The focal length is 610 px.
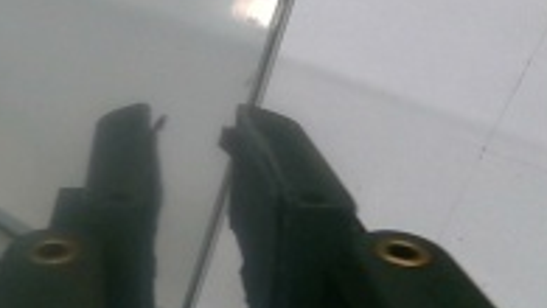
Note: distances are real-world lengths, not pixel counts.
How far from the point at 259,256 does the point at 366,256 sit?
18mm

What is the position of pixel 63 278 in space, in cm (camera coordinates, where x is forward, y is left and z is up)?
(6.5, 2.3, -1.4)

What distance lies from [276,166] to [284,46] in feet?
0.578

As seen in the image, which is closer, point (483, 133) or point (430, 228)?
point (430, 228)

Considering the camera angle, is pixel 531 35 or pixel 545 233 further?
pixel 531 35

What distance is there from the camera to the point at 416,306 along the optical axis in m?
0.068

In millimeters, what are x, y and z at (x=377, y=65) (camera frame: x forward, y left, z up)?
(250, -39, 35)

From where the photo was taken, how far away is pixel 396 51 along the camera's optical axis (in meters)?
0.257

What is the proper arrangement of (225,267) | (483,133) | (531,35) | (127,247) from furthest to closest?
(531,35) > (483,133) > (225,267) > (127,247)

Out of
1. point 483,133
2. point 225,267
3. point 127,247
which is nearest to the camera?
point 127,247

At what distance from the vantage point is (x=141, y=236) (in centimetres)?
7.9

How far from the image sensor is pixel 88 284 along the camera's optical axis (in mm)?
64

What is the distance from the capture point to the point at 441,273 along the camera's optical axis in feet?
0.243

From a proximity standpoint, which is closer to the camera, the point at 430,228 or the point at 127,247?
the point at 127,247

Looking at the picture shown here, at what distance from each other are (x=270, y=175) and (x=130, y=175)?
20mm

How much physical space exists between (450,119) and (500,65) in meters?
0.038

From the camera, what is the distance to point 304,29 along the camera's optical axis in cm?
26.6

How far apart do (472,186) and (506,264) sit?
29 mm

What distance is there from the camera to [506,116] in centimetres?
23.2

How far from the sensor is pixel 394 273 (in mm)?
73

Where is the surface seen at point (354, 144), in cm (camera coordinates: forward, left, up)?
(22.0, -2.6, 0.4)

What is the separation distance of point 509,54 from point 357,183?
0.092 metres

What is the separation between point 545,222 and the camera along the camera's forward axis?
0.201 metres
